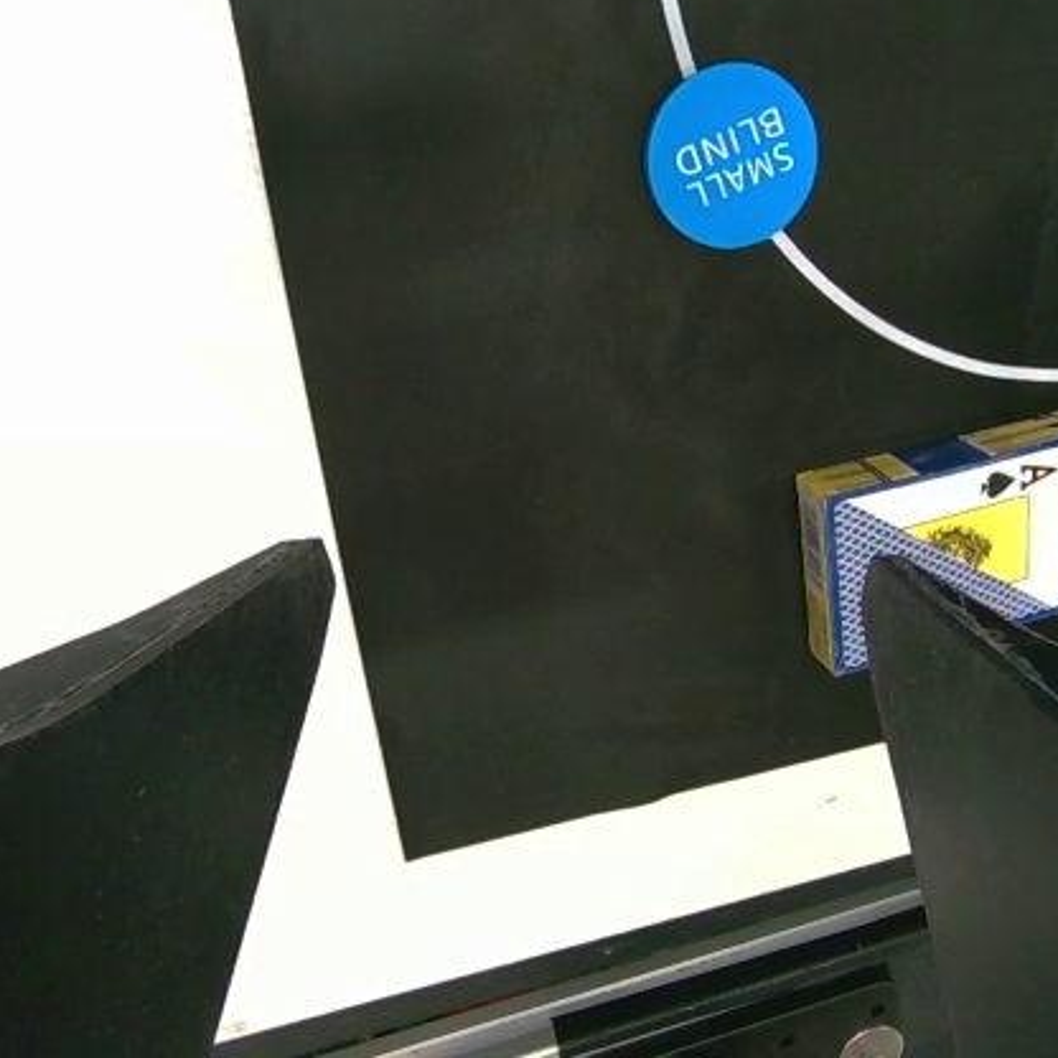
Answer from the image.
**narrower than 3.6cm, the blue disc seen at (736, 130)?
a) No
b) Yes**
a) No

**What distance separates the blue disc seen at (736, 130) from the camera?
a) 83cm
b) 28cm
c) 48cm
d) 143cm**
b) 28cm

